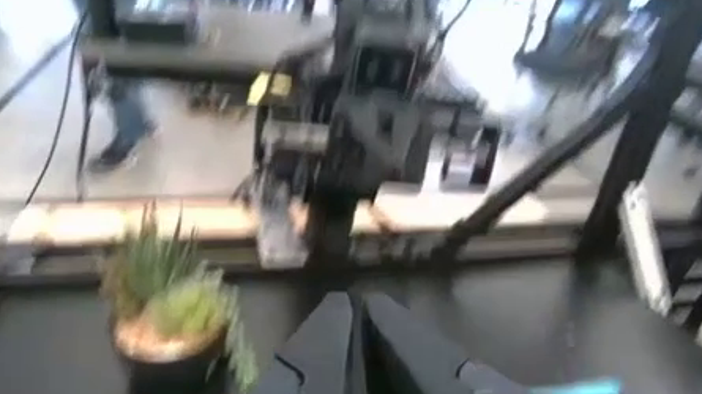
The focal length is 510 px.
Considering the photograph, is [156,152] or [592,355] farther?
[156,152]

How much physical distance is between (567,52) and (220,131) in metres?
2.195

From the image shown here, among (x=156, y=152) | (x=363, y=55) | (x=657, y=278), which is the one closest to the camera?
(x=363, y=55)

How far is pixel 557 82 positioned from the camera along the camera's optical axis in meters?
3.289

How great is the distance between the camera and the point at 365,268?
23.82 inches

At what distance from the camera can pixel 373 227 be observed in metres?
0.658

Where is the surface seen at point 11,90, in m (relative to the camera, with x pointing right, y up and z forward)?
(-2.350, 0.741, 3.396)

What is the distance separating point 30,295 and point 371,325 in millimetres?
535

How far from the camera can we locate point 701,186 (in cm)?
80.2

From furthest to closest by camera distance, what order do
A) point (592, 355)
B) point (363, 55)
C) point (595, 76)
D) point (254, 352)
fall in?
point (595, 76) > point (592, 355) > point (254, 352) > point (363, 55)

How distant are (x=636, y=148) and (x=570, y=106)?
2.905 metres

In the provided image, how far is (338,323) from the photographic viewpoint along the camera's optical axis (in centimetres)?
8.7

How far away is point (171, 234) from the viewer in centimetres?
44.4

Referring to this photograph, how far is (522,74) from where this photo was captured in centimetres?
337.5

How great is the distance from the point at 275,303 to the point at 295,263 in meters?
0.062

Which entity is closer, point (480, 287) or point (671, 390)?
point (671, 390)

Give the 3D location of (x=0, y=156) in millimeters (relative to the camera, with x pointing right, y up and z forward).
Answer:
(-1830, 213, 2537)

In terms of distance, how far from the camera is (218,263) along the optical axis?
56.7cm

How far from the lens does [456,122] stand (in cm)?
39.2

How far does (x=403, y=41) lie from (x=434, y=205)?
1.224 ft

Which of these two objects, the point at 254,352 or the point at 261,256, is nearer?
the point at 254,352

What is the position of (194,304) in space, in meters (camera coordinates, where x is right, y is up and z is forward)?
(-0.129, -0.089, 0.408)

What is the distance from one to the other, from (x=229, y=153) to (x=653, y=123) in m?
2.444
